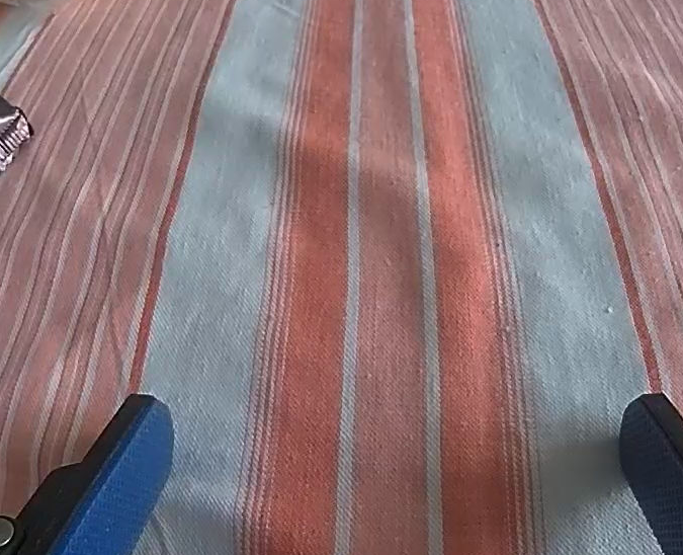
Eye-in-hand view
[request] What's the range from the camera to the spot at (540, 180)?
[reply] About 0.153 metres.
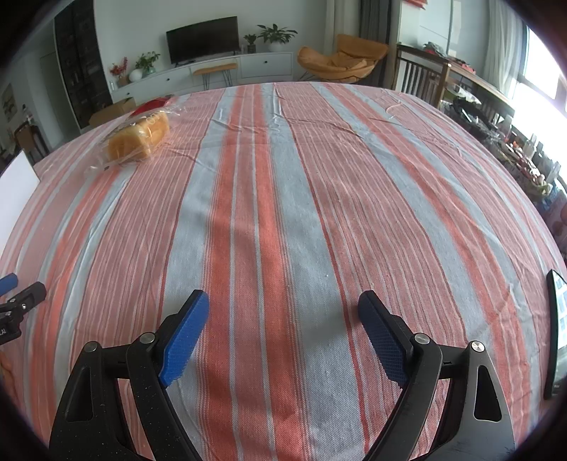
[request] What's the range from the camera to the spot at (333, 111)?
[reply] About 0.284 metres.
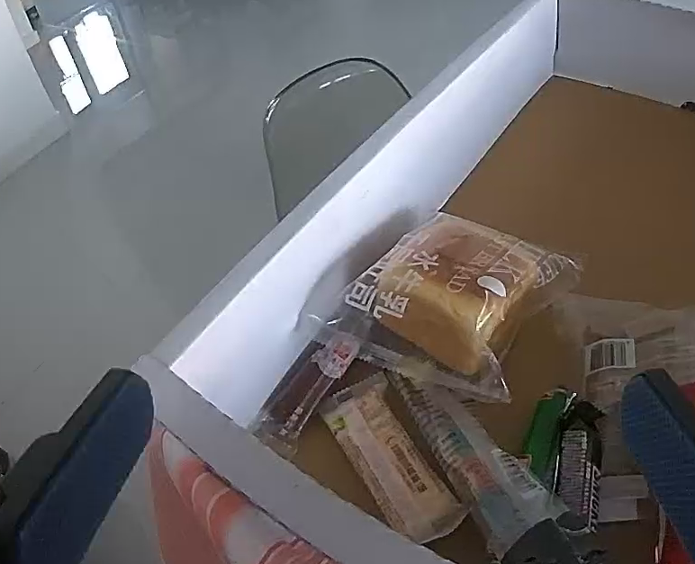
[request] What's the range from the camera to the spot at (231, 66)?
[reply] About 1.785 metres.
